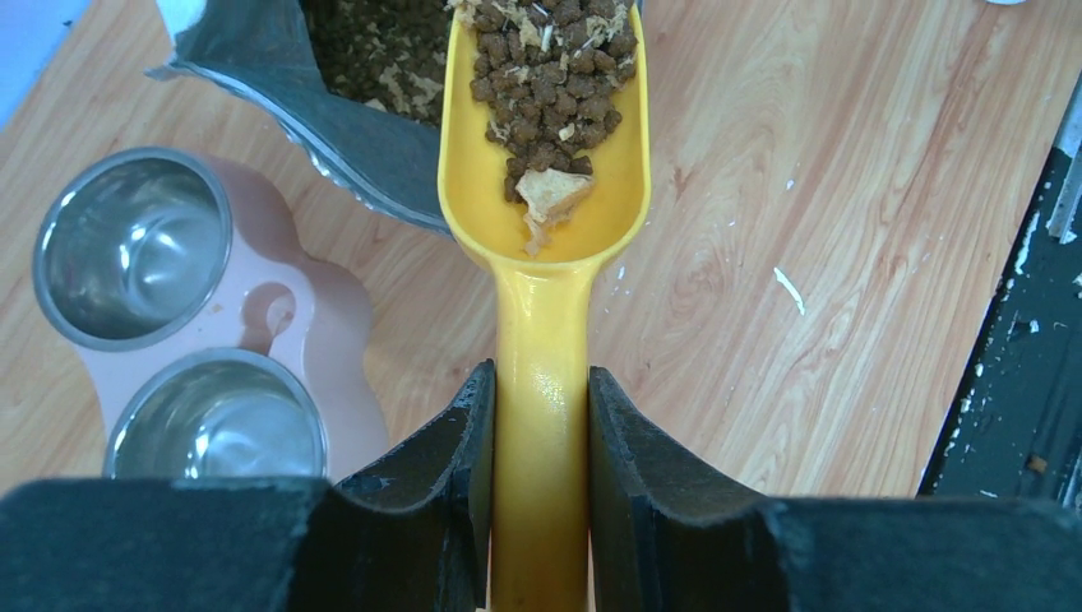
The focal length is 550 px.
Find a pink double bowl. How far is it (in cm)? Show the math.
Location: (212, 324)
Endpoints: (64, 337), (366, 297)
Size in pixels = √((366 − 64)² + (337 − 297)²) = 305 px
Actual size ≈ 18.0 cm
Distance from the camera = focal length × actual size / size in pixels = 550 × 18.0 / 305 = 32.5 cm
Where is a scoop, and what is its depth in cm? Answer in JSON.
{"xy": [546, 281], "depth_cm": 13.5}
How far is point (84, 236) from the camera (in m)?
0.359
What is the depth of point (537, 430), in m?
0.122
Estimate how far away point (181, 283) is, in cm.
38.4
